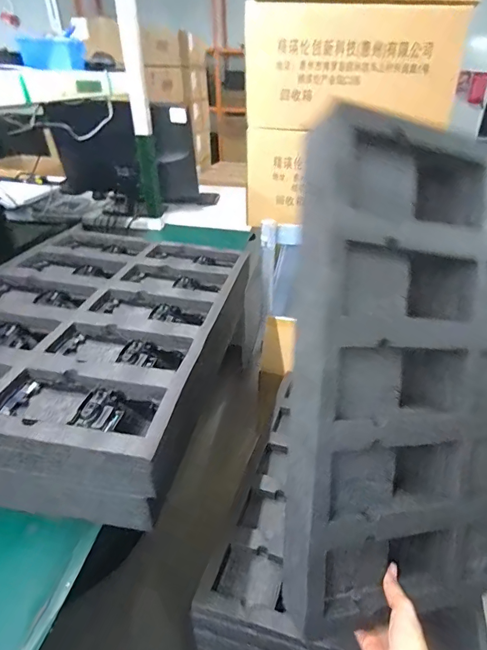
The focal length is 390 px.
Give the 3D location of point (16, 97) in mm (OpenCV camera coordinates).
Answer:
(-420, -423, 814)

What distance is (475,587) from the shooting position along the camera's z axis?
0.496m

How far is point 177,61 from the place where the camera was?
2518 millimetres

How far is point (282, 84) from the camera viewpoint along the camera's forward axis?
40.60 inches

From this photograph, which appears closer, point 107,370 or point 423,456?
point 423,456

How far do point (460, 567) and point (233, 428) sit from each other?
0.961 metres

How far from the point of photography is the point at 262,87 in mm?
1042

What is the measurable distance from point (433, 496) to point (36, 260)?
823mm

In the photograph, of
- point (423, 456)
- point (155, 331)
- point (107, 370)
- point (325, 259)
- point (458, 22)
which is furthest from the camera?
point (458, 22)

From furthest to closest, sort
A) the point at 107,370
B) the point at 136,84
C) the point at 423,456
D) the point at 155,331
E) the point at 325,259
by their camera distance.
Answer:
the point at 136,84
the point at 155,331
the point at 107,370
the point at 423,456
the point at 325,259

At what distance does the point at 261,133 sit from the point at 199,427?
1.017 m

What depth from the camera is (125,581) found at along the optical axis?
3.687 ft

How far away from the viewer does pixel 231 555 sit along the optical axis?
65.6cm

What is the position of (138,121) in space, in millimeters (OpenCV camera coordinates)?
(-307, -606, 1258)

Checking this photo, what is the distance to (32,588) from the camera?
453 mm

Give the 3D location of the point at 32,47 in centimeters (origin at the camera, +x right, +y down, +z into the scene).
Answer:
(-48.0, -63.6, 100.4)

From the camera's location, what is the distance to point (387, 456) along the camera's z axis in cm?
46.4

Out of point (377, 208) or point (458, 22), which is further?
point (458, 22)

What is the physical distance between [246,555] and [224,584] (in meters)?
0.053

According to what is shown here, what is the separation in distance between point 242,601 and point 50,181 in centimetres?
187.4

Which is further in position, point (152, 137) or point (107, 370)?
point (152, 137)

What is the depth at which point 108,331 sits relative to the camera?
636 millimetres

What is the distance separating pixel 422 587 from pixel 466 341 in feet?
1.101
